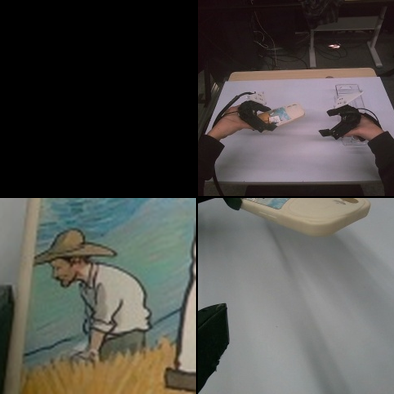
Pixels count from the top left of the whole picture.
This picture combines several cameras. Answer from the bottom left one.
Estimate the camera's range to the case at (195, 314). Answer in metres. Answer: Approximately 0.080 m.
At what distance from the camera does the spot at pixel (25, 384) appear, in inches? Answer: Approximately 3.2 in.
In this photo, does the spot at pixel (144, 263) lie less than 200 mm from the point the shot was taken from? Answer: Yes.
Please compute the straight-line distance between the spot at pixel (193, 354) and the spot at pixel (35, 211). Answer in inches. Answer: Approximately 1.7 in.
